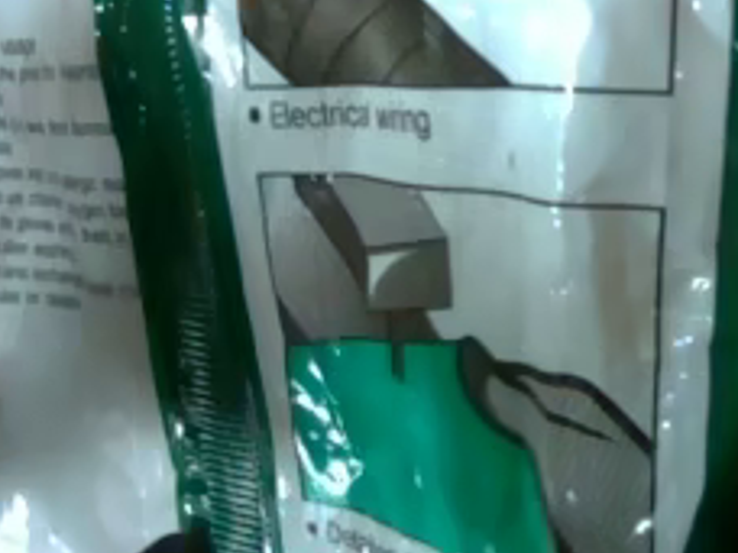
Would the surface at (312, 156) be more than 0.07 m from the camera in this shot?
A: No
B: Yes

B

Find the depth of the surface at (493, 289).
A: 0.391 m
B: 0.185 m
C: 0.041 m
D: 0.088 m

D

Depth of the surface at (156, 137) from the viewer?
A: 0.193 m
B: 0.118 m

B

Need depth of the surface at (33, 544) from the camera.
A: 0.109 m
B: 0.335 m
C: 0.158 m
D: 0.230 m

C

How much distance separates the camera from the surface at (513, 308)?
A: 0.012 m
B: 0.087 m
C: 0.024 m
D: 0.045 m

B

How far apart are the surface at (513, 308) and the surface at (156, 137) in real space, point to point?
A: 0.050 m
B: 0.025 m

A

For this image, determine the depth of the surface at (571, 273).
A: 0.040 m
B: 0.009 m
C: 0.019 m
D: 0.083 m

D

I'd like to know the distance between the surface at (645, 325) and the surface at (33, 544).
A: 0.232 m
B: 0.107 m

B

